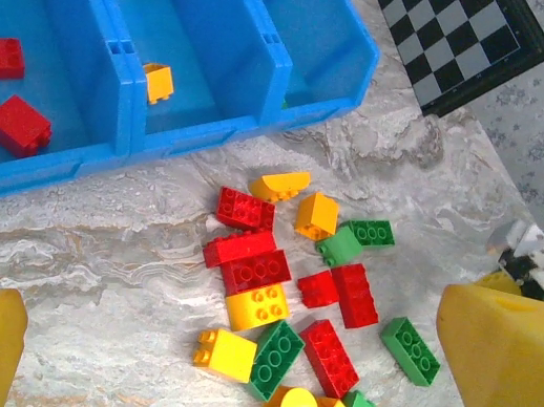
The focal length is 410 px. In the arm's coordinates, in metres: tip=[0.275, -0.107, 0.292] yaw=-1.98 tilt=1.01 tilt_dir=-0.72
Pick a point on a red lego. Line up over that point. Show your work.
Red lego: at (16, 126)
Spot straight below the gripper: (73, 355)
Error right in the picture ≈ -0.077 m
Error up in the picture ≈ 0.165 m
Picture right, in the arm's axes = (cos(yaw), sin(yaw)) = (cos(-1.98), sin(-1.98)) = (-0.398, -0.917)
Picture up, in the arm's axes = (-sin(yaw), cos(yaw)) = (0.917, -0.398)
Move = error right * picture right + error up * picture up = -0.077 * (-0.398, -0.917) + 0.165 * (0.917, -0.398) = (0.182, 0.005) m
Goal = tip + move = (0.275, -0.107) + (0.182, 0.005) = (0.457, -0.102) m
Distance to move = sqrt(0.182^2 + 0.005^2) = 0.182 m
Lined up to begin with (within 0.02 m)? 0.182 >= 0.02, so no
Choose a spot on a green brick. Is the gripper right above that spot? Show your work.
Green brick: at (401, 339)
Spot straight below the gripper: (73, 355)
Error right in the picture ≈ 0.332 m
Error up in the picture ≈ 0.021 m
Picture right, in the arm's axes = (cos(yaw), sin(yaw)) = (cos(-1.98), sin(-1.98)) = (-0.398, -0.917)
Picture up, in the arm's axes = (-sin(yaw), cos(yaw)) = (0.917, -0.398)
Move = error right * picture right + error up * picture up = 0.332 * (-0.398, -0.917) + 0.021 * (0.917, -0.398) = (-0.113, -0.313) m
Goal = tip + move = (0.275, -0.107) + (-0.113, -0.313) = (0.162, -0.420) m
Distance to move = sqrt((-0.113)^2 + (-0.313)^2) = 0.333 m
Lined up (within 0.02 m)? 0.333 >= 0.02, so no
